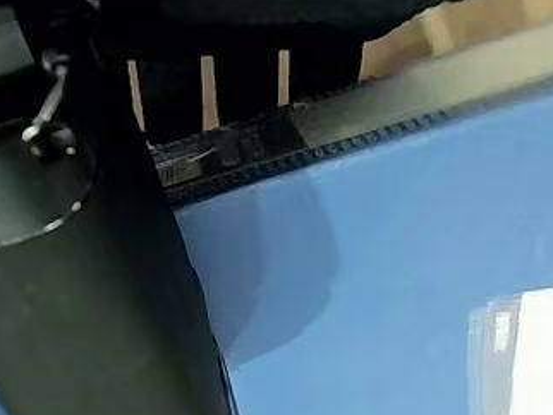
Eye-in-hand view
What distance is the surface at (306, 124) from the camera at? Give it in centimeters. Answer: Approximately 8.6 centimeters
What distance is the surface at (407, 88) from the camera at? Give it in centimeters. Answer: Approximately 8.5 centimeters
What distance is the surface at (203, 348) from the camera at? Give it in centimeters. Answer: Approximately 7.5 centimeters
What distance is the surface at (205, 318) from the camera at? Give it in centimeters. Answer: Approximately 7.8 centimeters
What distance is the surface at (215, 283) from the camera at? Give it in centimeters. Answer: Approximately 8.8 centimeters
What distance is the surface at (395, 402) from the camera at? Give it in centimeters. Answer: Approximately 11.4 centimeters
